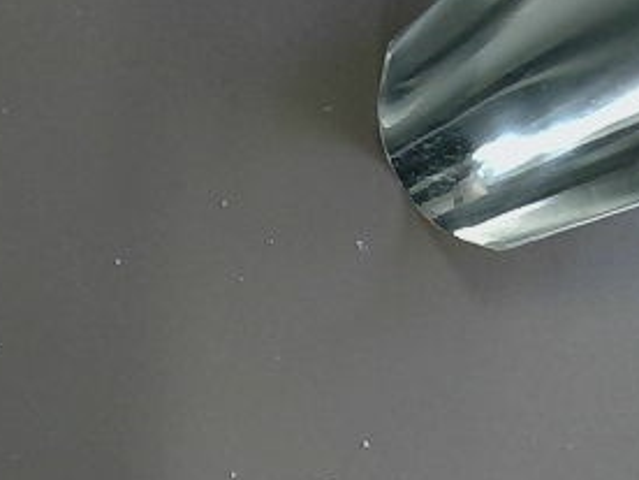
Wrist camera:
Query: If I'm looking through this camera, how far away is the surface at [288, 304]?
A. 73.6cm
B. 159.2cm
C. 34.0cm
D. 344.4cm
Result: C
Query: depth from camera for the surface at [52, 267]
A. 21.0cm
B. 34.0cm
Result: B
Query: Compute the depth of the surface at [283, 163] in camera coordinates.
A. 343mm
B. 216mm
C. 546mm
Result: A
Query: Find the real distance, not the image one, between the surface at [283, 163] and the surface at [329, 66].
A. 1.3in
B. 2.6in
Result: A
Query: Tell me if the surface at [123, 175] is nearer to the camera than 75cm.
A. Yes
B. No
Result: A
